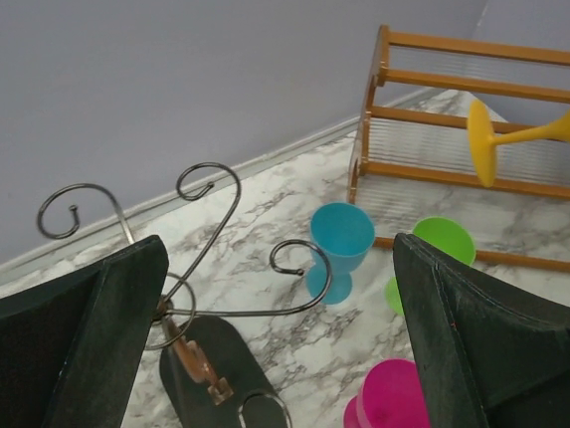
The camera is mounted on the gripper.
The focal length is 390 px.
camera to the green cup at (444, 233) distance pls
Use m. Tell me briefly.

That's 0.530 m.

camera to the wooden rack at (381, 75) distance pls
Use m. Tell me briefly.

That's 0.486 m.

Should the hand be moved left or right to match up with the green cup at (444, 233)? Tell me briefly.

right

